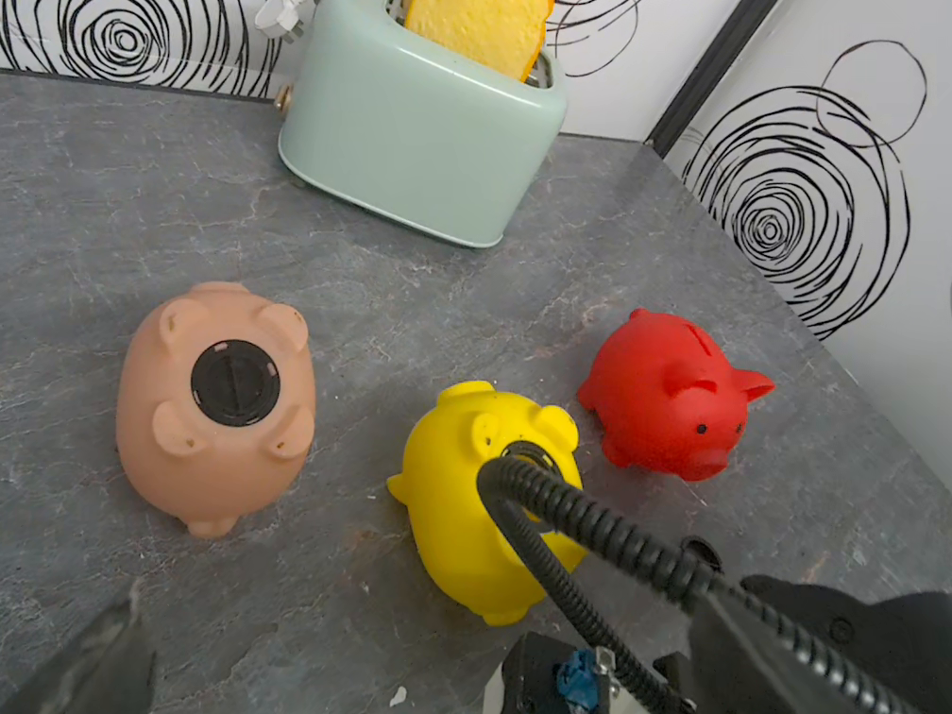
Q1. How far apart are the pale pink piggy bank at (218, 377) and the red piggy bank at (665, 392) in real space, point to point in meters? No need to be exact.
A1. I get 0.31 m.

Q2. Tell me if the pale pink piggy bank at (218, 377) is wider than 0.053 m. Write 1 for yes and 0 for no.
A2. 1

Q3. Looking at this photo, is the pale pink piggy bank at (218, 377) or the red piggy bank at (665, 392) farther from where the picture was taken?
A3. The red piggy bank.

